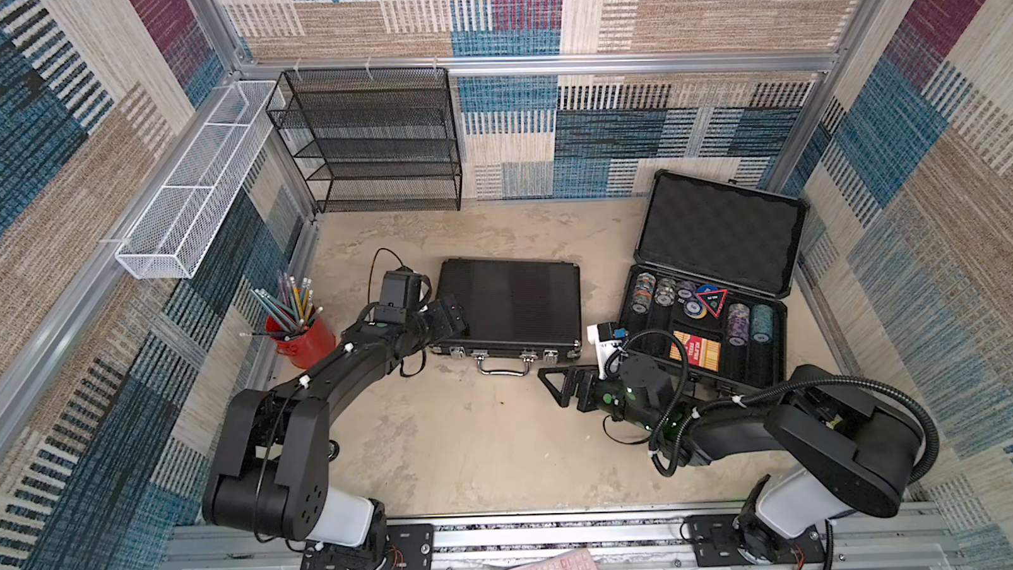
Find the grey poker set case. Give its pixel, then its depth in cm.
(710, 276), 101.2 cm
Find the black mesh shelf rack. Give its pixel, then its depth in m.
(362, 139), 1.116 m
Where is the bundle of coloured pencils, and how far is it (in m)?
(291, 308), 0.899 m
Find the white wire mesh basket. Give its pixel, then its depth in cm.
(173, 235), 71.7 cm
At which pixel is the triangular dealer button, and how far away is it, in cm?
(713, 300), 100.0 cm
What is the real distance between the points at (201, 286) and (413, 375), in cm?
42.2
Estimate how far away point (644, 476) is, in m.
0.821
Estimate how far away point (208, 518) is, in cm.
44.0
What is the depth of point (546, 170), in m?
1.204
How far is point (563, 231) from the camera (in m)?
1.166
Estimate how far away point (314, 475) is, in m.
0.455
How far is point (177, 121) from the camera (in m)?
0.796
